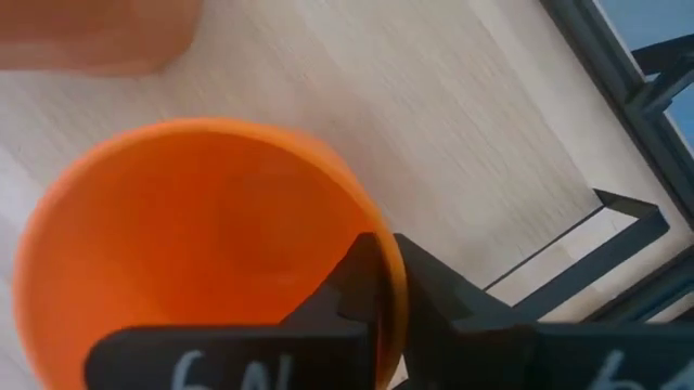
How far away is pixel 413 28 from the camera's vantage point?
0.525 feet

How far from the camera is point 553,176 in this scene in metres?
0.19

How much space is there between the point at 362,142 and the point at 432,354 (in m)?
0.12

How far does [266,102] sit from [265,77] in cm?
1.1

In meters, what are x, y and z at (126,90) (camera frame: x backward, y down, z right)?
(-0.161, -0.048, -0.101)

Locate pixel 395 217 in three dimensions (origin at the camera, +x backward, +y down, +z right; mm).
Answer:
(-181, 12, 25)

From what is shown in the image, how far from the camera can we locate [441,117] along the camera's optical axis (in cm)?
17.1

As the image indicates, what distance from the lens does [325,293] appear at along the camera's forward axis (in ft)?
0.23

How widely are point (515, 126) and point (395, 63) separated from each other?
7.1 cm

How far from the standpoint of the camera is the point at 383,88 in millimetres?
164

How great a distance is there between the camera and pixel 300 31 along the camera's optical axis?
159 millimetres

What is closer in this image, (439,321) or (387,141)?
(439,321)

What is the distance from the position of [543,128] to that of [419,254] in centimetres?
13.5

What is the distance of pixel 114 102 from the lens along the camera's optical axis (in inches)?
6.36

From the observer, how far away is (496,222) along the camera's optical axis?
0.621 feet

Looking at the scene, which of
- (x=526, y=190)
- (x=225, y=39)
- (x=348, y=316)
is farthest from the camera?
(x=526, y=190)

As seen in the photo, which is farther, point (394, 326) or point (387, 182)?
point (387, 182)

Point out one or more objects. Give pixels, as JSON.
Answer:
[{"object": "orange mug", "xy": [195, 249]}]
